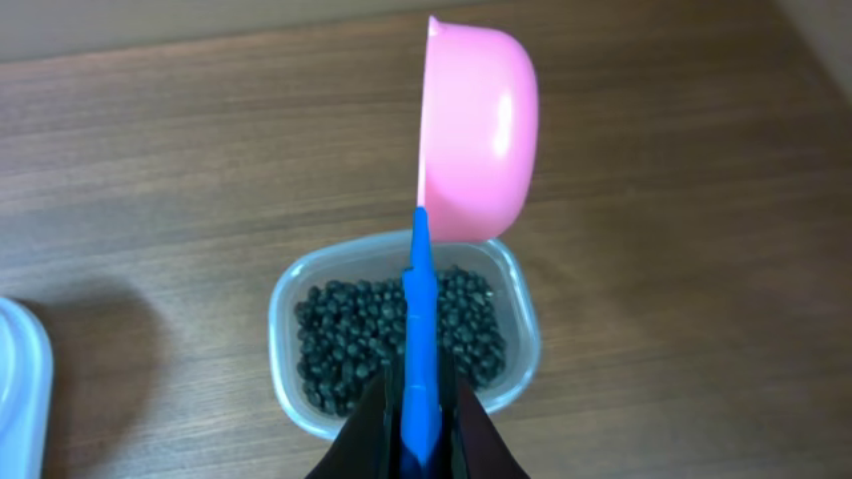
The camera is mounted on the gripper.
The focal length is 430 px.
Seen from the wrist camera, the scale at <24, 343> is offset from the fingertips by 27.6 centimetres to the left.
The gap from the gripper tips to the blue handle at <421, 410> is around 2.3 centimetres.
Measured sideways from the fingers, the position of the bowl at <368, 258> is 3.7 centimetres to the left.
